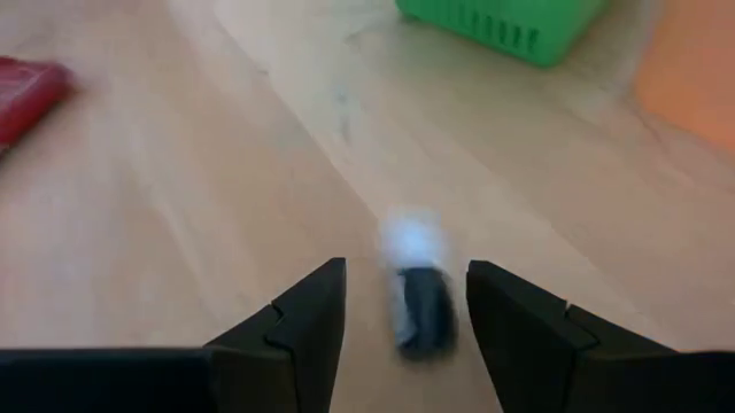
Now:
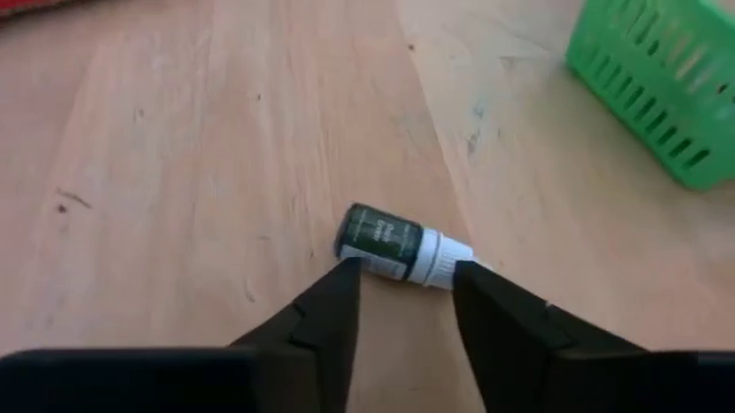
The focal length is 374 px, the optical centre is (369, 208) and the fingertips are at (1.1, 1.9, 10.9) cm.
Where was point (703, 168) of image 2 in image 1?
[541, 44]
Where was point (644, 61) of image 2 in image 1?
out of view
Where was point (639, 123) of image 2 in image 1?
[478, 33]
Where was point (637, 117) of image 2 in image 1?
[474, 29]
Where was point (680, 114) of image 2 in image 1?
[498, 10]
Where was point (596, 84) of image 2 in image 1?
[432, 17]
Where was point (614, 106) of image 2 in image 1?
[454, 28]
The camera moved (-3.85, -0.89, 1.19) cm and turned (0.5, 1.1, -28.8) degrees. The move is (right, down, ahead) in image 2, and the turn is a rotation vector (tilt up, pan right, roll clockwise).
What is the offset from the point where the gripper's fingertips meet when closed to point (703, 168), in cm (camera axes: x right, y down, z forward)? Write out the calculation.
In image 1: (541, 44)
Lens distortion: small
With the camera's turn undone = (541, 44) rotated by (-0.5, -1.1, 28.8) degrees = (588, 149)
Disparity in x = 588 − 703 = -115 px
Pixels from centre = 588 − 369 = 219 px
Depth = (focal length × move right − pixels from centre × move ahead) / disparity = (374 × (-3.85) − 219 × 1.19) / (-115) = (-1439.9 − 260.61) / (-115) = -1700.51 / (-115) = 14.8 cm
Right of the camera ≈ 13.4 cm
Down from the camera ≈ -1.6 cm
From the fingertips = (right, down, depth) − fingertips = (13.4, -1.6, 14.8) − (1.1, 1.9, 10.9) = (12.3, -3.5, 3.9) cm
If I closed now, would that point be between the fingertips? no
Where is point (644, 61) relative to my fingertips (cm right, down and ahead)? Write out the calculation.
In image 1: out of view, so can't triangulate
Depth by eye ≈ 15.0 cm
Right of the camera ≈ 11.2 cm
Down from the camera ≈ -6.0 cm
From the fingertips = (right, down, depth) − fingertips = (11.2, -6.0, 15.0) − (1.1, 1.9, 10.9) = (10.1, -7.9, 4.1) cm
If I closed now, would that point be between the fingertips? no
